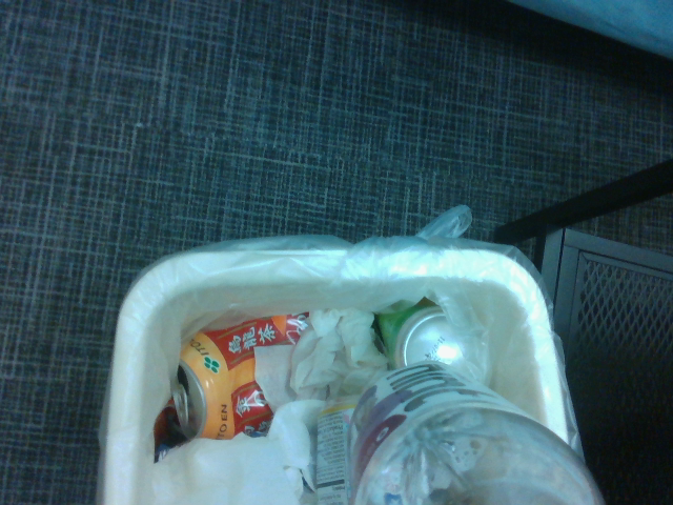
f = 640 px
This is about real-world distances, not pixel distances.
How far is point column 84, row 468 to point column 66, row 137? Use a full sentence.
Answer:
The actual distance between point column 84, row 468 and point column 66, row 137 is close to 324 millimeters.
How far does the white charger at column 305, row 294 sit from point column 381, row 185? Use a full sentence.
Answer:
There isn't a white charger in this view.
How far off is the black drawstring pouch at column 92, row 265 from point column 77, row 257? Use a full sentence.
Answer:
This image doesn't seem to have a black drawstring pouch in it.
Give the pixel coordinates of the dark woven carpet.
Answer:
column 209, row 126
